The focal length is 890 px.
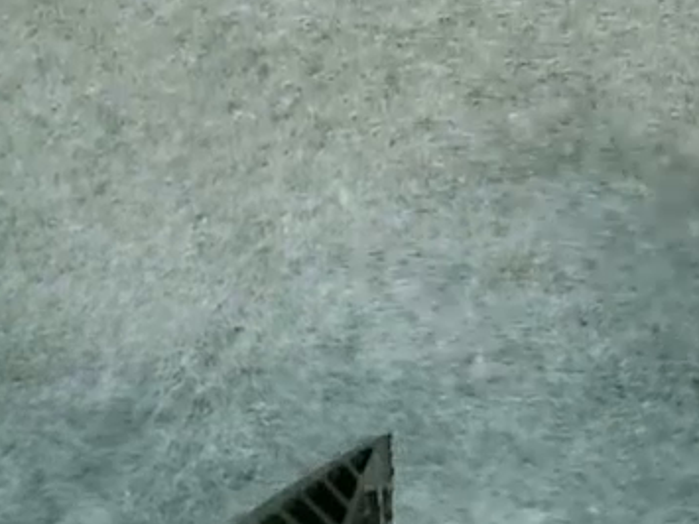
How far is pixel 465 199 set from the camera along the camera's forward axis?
244mm

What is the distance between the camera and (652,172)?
240 millimetres

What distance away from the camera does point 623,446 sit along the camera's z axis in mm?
206

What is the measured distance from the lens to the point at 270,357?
22.9 centimetres

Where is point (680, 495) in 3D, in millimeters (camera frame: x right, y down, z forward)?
(77, 54, 198)

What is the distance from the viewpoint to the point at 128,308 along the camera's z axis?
0.241m

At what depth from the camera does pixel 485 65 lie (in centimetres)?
26.4

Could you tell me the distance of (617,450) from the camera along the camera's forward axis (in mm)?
205

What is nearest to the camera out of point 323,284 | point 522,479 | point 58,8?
point 522,479

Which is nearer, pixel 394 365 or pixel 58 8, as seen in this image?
pixel 394 365

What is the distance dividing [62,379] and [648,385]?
148 millimetres

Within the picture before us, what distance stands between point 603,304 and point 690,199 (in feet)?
0.130

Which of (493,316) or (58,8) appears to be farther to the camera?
(58,8)

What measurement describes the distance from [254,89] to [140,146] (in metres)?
0.037

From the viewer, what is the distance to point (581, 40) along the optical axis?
0.264m

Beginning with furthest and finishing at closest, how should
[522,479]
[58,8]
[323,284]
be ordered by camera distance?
1. [58,8]
2. [323,284]
3. [522,479]

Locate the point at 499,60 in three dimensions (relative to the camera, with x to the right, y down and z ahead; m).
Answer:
(0.044, -0.059, 0.264)

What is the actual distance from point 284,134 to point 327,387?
7.9 centimetres

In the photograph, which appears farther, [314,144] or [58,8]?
[58,8]

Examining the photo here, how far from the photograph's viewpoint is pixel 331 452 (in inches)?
8.46

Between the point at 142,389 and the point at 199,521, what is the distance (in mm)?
38

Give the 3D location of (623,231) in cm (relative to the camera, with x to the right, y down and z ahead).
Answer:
(7.3, -0.8, 23.2)
